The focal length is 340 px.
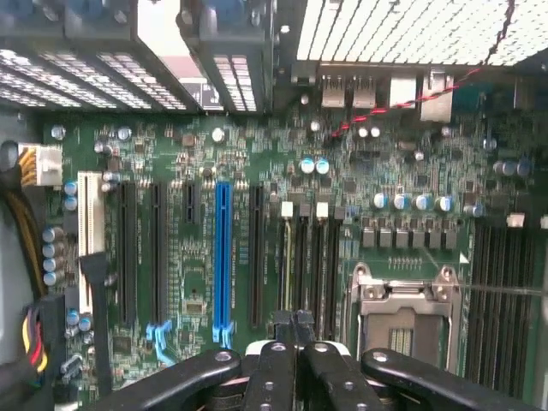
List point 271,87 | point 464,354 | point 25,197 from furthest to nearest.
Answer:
point 464,354 → point 25,197 → point 271,87

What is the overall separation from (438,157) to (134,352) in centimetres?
23.4

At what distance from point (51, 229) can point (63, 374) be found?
93mm

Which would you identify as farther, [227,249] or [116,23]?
[227,249]

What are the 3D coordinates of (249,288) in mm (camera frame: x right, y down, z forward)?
(-15, 50, 213)

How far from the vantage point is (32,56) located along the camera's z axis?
0.118 m

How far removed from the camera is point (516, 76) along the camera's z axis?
0.182 meters

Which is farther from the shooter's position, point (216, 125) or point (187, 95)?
point (216, 125)

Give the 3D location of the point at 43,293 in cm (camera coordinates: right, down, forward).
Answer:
(-14.7, 5.4, 21.4)

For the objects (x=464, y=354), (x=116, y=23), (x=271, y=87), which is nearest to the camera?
(x=116, y=23)

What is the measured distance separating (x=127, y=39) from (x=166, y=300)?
0.161 meters

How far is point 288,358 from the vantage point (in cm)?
10.2

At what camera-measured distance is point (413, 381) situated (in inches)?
3.53

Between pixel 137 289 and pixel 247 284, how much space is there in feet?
0.236

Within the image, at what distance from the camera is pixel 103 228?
211 millimetres

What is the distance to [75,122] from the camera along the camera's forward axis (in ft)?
0.688

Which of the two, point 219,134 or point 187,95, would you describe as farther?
point 219,134

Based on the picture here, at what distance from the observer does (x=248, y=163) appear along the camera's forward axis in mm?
212

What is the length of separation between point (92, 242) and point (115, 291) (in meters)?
0.039

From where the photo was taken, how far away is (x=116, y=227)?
0.704ft

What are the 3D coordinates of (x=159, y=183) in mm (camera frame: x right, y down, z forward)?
(-69, -16, 204)

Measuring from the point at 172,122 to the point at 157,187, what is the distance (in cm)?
4.1

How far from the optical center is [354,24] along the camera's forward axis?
0.437ft
